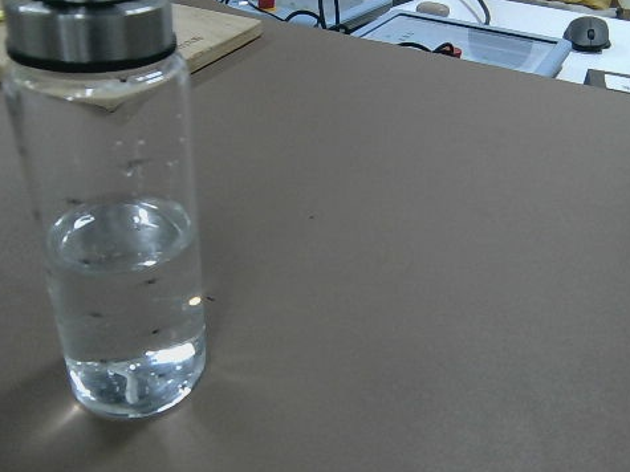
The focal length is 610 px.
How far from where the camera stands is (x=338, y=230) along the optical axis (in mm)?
382

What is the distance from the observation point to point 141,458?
0.815ft

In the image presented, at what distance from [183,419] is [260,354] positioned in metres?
0.05

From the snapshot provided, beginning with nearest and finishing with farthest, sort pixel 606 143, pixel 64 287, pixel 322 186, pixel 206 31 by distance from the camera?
1. pixel 64 287
2. pixel 322 186
3. pixel 606 143
4. pixel 206 31

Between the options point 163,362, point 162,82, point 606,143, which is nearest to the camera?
point 162,82

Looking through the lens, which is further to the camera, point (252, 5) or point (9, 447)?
point (252, 5)

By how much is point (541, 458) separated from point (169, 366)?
0.16 meters

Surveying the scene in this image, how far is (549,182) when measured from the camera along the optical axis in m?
0.44

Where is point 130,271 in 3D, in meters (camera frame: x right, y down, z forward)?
(-0.068, 0.013, 0.227)

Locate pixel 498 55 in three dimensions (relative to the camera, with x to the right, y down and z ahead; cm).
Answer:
(26.2, -26.0, 87.4)

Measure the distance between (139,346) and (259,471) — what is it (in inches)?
2.71

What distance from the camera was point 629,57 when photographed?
97.7cm

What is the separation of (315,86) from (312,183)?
0.17m

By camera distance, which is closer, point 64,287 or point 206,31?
point 64,287

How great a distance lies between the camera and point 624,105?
1.844ft

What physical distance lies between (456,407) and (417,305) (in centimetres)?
6.7

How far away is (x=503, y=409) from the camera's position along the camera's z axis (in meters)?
0.28

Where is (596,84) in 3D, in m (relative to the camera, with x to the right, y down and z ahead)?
(0.321, -0.173, 0.695)

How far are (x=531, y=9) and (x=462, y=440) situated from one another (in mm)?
1099

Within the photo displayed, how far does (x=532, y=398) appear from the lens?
11.05 inches

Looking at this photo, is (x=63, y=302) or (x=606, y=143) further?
(x=606, y=143)

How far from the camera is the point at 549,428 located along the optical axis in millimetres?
268

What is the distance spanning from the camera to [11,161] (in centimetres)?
43.1
